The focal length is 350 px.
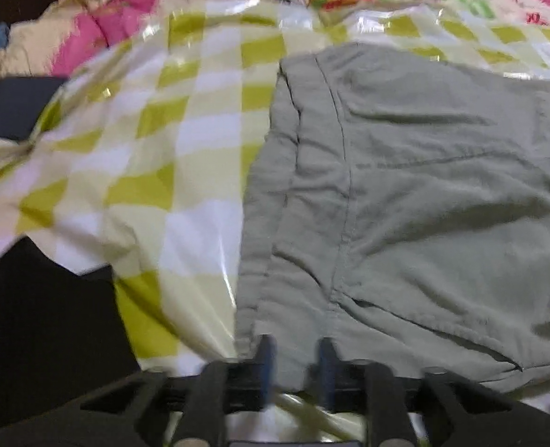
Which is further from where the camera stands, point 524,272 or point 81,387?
point 524,272

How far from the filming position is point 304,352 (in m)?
0.176

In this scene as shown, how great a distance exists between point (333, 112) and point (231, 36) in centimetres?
23.8

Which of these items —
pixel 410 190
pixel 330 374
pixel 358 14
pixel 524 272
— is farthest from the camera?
pixel 358 14

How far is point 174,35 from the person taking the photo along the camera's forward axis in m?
0.450

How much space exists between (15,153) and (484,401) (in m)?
0.506

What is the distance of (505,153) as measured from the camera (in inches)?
8.80

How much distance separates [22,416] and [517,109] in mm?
450

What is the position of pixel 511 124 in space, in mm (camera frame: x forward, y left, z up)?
(250, -206, 95)

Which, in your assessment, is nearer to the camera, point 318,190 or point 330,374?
point 330,374

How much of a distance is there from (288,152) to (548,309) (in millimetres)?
217

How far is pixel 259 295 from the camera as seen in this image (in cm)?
19.8

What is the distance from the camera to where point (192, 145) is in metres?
0.287

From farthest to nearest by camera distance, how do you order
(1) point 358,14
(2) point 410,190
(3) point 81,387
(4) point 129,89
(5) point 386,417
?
(1) point 358,14
(4) point 129,89
(2) point 410,190
(3) point 81,387
(5) point 386,417

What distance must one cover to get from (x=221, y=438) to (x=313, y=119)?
0.878 feet

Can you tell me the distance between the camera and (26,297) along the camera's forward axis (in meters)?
0.166

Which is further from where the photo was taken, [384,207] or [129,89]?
[129,89]

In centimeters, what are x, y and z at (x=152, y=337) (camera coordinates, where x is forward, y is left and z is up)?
(20.1, 7.7, -6.9)

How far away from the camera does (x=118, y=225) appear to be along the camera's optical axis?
23.7cm

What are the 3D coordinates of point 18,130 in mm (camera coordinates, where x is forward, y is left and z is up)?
(369, 347, 137)

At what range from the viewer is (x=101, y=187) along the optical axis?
26.3 cm

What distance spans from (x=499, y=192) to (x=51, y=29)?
84.0 centimetres

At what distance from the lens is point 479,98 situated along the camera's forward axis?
0.899 ft
